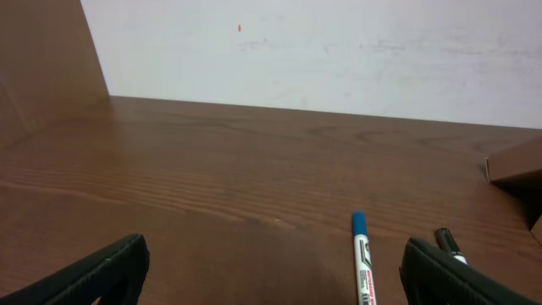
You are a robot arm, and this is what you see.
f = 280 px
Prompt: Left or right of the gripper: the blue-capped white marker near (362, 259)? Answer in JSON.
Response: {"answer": "right"}

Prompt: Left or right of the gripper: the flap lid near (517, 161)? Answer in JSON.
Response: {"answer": "right"}

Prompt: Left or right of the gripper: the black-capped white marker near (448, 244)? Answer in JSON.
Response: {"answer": "right"}

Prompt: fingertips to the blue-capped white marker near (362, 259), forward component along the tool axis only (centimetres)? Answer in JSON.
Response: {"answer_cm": 13}

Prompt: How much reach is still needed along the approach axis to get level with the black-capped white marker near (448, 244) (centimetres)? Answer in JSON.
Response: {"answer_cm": 15}

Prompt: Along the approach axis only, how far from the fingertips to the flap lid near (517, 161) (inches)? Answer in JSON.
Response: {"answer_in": 10}

